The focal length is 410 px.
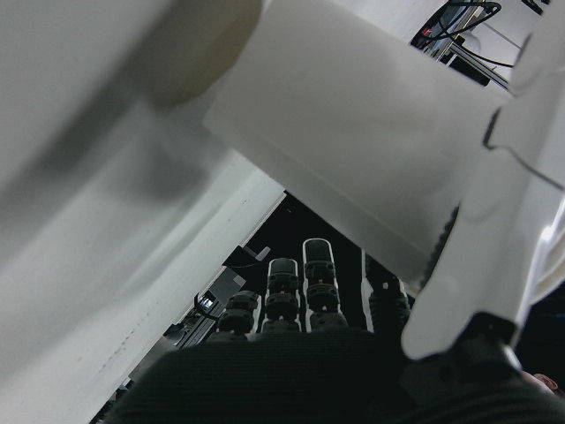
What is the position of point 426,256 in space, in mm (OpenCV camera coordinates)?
(38, 11, 109)

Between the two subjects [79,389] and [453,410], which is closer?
[453,410]

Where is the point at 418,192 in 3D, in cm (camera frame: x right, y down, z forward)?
(3.5, -0.6, 10.8)

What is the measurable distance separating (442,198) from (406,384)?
0.163 feet

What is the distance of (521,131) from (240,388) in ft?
0.242

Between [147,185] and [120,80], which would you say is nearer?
[120,80]

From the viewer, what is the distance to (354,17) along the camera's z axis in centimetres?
11.9

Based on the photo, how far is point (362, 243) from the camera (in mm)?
115

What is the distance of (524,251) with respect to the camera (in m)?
0.072

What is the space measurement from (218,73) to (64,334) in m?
0.140

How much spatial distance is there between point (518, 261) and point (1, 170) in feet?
0.351

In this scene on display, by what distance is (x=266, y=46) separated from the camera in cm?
12.6

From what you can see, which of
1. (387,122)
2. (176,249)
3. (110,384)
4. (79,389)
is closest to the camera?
(387,122)

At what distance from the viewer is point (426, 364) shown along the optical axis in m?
0.078

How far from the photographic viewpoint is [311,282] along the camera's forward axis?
22.8 centimetres

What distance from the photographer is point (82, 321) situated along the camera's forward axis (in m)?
0.200

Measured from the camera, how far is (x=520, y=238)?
0.237ft

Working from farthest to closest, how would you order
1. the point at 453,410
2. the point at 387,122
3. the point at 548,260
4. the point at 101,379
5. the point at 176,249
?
1. the point at 101,379
2. the point at 176,249
3. the point at 387,122
4. the point at 548,260
5. the point at 453,410

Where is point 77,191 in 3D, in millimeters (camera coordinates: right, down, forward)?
(-61, -7, 121)

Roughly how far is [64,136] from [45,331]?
4.24 inches

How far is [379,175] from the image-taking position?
11.0 centimetres

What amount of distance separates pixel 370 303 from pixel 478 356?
0.097 meters

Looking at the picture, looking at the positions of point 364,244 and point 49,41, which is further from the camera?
point 364,244
